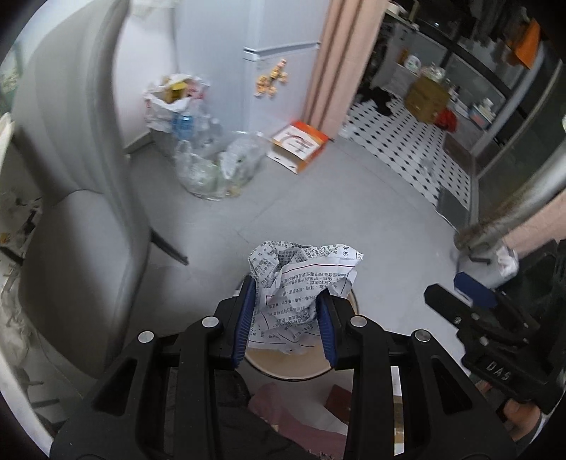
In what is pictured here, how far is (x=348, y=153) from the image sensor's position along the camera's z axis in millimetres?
1216

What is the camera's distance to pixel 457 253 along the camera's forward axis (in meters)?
1.003

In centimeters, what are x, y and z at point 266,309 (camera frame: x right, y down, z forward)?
(-0.9, 4.4, 11.0)

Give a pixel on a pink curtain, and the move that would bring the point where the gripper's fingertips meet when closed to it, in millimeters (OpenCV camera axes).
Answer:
(340, 60), offset (266, -805, 636)

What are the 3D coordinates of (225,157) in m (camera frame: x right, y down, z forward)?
(-0.215, -0.260, 0.774)

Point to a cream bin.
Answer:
(283, 368)

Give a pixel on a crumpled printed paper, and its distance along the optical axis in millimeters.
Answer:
[301, 280], 107 millimeters

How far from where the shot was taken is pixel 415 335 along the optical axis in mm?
62

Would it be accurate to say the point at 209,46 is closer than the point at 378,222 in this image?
Yes

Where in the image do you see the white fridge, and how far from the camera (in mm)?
(279, 71), 702 mm

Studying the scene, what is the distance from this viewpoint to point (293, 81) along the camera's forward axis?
2.697 feet

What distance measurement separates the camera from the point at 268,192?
3.254ft

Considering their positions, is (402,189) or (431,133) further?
(431,133)

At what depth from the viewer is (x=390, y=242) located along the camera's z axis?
3.166 feet

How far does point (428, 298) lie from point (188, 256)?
0.829m

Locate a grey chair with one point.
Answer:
[81, 212]

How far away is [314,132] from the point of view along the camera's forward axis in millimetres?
1092

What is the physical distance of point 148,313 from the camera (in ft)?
2.197

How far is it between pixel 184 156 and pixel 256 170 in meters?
0.389

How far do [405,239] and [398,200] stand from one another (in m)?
0.240

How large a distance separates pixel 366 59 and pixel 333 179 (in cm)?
64.9

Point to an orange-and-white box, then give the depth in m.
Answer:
(301, 145), 1.021 m
